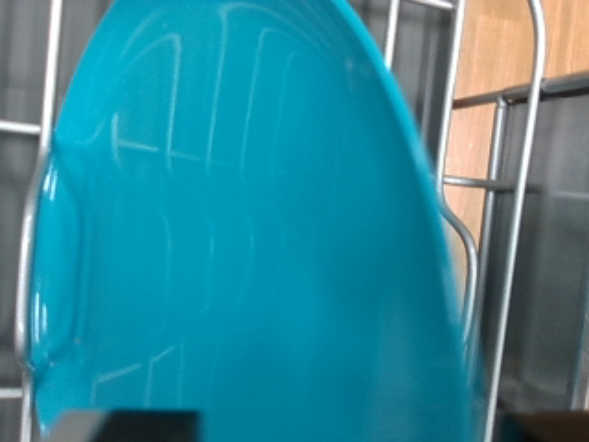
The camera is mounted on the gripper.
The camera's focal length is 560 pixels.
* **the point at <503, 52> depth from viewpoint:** 0.31 metres
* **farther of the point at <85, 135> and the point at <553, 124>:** the point at <553, 124>
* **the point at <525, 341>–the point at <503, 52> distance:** 0.17 metres
